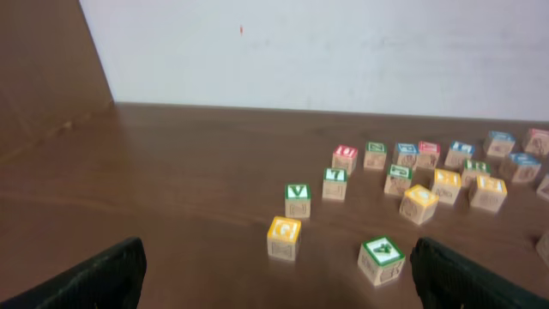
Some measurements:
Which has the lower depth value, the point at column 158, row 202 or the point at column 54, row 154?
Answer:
point at column 158, row 202
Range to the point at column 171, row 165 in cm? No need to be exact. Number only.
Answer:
45
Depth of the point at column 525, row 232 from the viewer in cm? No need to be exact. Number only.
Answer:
32
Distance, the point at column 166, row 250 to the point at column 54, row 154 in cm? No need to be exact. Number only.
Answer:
35
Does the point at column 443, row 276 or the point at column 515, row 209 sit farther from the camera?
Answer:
point at column 515, row 209
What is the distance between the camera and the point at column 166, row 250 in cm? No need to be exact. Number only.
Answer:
31
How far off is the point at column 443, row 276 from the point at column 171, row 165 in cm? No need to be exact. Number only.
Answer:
44
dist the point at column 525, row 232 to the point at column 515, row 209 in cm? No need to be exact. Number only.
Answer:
4
